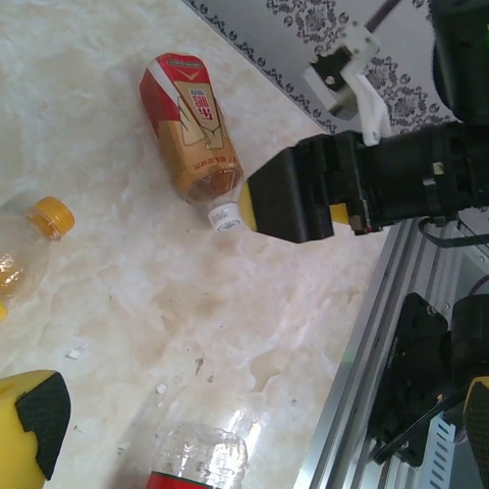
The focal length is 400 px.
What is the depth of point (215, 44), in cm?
54.0
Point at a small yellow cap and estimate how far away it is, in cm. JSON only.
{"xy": [53, 218], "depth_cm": 29.2}
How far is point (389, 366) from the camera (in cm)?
45.0
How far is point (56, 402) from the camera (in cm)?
9.0
